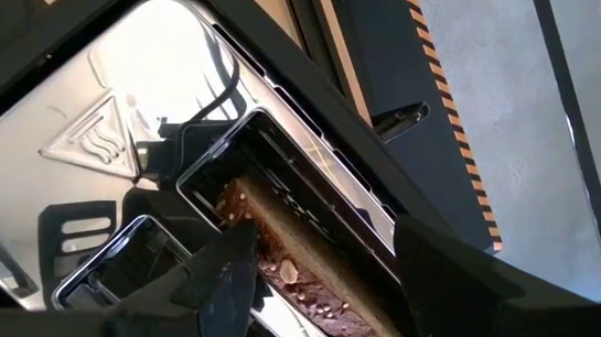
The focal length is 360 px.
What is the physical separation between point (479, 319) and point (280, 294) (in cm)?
5.7

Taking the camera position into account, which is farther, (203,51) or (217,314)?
(203,51)

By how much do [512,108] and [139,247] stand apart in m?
1.542

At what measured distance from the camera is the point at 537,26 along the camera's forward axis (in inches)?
55.02

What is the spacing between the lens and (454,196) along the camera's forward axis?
1.264 meters

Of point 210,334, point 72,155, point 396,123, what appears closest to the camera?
point 210,334

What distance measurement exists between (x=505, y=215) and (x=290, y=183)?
1.489 m

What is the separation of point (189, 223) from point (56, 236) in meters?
0.035

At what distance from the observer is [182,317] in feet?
0.172

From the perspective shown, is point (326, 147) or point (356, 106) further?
point (356, 106)

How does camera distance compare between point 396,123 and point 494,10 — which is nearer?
point 396,123

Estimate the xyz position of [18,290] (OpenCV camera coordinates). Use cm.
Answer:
(-7.7, 3.3, 9.3)

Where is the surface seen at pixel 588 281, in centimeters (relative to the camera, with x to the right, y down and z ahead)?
(118.3, 46.7, 150.2)

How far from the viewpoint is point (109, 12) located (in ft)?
0.318

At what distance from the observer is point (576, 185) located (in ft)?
4.816

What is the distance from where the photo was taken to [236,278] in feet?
0.259

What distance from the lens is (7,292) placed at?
9.4 cm

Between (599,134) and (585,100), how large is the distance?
158mm

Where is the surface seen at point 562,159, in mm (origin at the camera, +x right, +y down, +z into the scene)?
(1034, -36, 1446)

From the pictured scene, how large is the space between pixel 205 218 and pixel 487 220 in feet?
4.654

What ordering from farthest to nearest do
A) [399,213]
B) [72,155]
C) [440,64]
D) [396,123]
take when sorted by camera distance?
1. [440,64]
2. [396,123]
3. [399,213]
4. [72,155]

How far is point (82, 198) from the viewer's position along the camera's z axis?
94 millimetres

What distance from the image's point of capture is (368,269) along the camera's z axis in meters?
0.117
